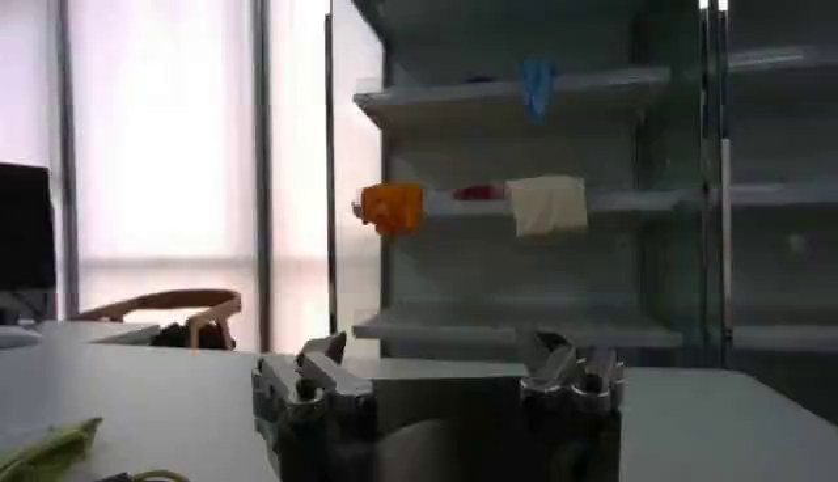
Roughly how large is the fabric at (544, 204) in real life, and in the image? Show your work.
Physical size ≈ 19.6 cm
Endpoints: (512, 208), (586, 200)
Apparent size = √((586 - 512)² + (208 - 200)²) = 74 px
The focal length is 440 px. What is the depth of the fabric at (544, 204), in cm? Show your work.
Distance = focal length · physical size / apparent size = 440 · 19.6 / 74 = 116.5 cm
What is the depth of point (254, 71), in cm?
204.0
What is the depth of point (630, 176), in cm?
149.6
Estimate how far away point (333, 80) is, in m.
1.194
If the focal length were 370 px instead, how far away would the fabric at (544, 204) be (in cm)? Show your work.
Distance = focal length · physical size / apparent size = 370 · 19.6 / 74 = 98.0 cm
